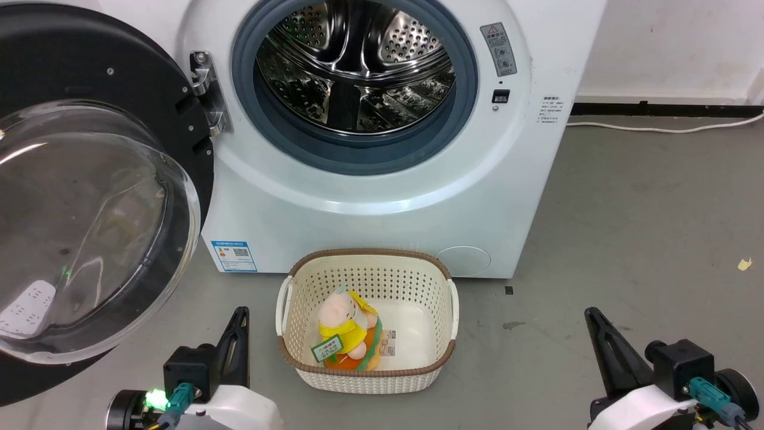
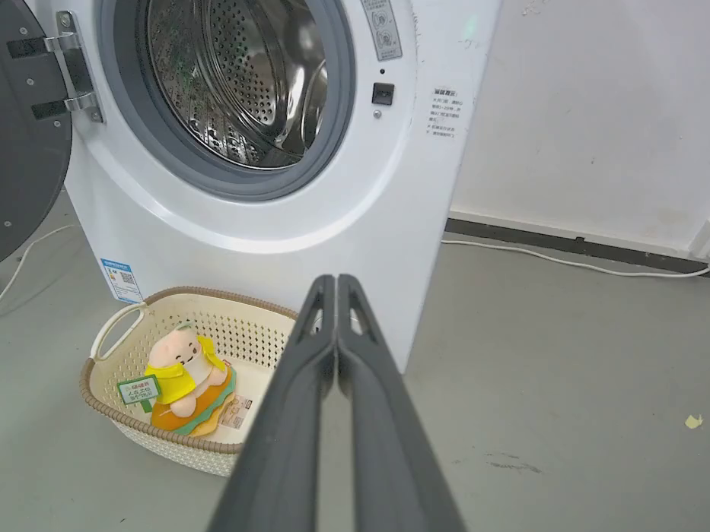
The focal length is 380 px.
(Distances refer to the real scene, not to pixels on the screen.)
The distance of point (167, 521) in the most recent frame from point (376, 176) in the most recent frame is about 53.1 centimeters.
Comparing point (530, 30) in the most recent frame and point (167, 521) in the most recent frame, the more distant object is point (530, 30) in the most recent frame.
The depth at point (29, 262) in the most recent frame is 86.4 centimeters.
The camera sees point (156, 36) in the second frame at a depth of 50.9 centimeters.
